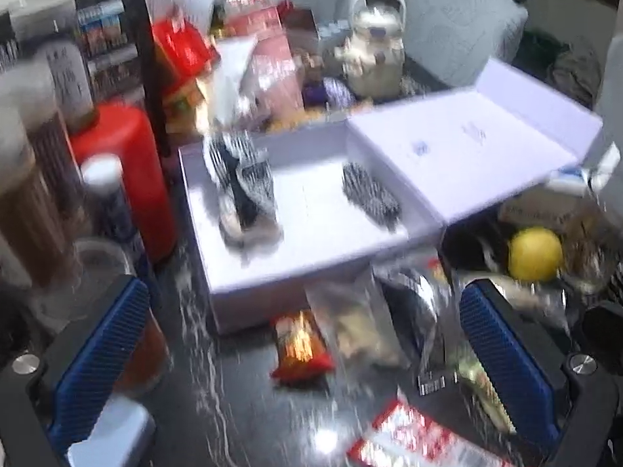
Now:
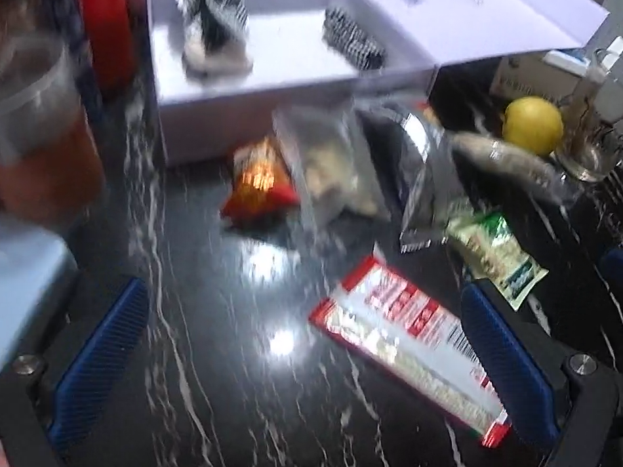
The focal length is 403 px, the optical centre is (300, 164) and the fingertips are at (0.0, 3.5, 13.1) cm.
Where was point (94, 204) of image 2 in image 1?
[163, 373]
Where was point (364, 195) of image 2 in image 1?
[387, 352]
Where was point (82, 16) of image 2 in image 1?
[130, 207]
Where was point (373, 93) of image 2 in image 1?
[390, 258]
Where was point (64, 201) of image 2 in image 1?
[138, 373]
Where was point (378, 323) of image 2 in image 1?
[402, 453]
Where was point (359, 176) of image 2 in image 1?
[382, 336]
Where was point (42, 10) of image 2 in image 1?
[97, 214]
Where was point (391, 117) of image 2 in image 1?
[406, 283]
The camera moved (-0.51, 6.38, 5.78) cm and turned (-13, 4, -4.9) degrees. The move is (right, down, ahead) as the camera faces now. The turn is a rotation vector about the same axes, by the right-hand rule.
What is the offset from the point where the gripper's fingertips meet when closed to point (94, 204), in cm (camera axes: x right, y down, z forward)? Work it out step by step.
Same point in image 1: (163, 373)
Lens distortion: too large to triangulate
Depth by eye ≈ 24.8 cm
Right of the camera ≈ -14.0 cm
Down from the camera ≈ 2.7 cm
Offset = (right, down, depth) − fingertips = (-14.0, 2.7, 24.8) − (0.0, 3.5, 13.1) = (-14.0, -0.8, 11.7) cm
Would the fingertips close on that exact spot? no
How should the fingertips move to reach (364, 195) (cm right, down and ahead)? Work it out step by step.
Same point in image 1: (387, 352)
Lens distortion: too large to triangulate
Depth by eye ≈ 27.0 cm
Right of the camera = (x − centre x) × depth ÷ focal length = (364 − 300) × 27.0 ÷ 403 = 4.3 cm
Down from the camera = (y − centre y) × depth ÷ focal length = (195 − 164) × 27.0 ÷ 403 = 2.1 cm
Offset = (right, down, depth) − fingertips = (4.3, 2.1, 27.0) − (0.0, 3.5, 13.1) = (4.3, -1.4, 13.9) cm
Would the fingertips close on that exact spot? no
